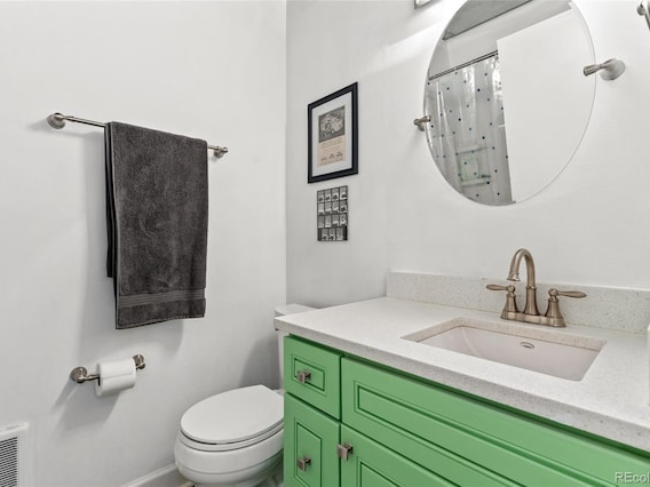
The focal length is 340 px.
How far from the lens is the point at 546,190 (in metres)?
1.01

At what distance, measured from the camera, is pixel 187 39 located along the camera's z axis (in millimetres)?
1543

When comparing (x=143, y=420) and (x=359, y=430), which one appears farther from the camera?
(x=143, y=420)

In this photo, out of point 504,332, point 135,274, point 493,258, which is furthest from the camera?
point 135,274

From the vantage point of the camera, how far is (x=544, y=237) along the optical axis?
101 cm

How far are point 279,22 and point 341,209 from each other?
1.19m

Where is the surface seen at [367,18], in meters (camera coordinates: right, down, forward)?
(0.19, -1.00, 1.50)

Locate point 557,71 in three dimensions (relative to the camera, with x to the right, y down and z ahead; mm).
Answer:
(678, -502, 990)

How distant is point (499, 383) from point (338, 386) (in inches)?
15.8

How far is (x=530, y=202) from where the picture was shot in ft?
3.41

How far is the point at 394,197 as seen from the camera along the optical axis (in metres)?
1.39

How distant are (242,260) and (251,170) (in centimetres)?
47

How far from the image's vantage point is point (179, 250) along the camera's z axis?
145 centimetres

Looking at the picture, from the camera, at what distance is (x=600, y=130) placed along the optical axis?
92 centimetres

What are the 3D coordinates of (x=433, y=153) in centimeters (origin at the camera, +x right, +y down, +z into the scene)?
(40, -34, 127)

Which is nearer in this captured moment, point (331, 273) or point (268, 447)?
point (268, 447)

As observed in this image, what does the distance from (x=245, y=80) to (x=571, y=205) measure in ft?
5.10

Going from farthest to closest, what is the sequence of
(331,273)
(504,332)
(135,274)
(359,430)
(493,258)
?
(331,273)
(135,274)
(493,258)
(504,332)
(359,430)

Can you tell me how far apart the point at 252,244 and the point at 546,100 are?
136 cm

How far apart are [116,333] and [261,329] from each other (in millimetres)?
678

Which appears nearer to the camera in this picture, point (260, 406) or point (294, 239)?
point (260, 406)

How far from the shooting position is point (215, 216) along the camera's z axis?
164cm

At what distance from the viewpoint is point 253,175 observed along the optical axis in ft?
5.84
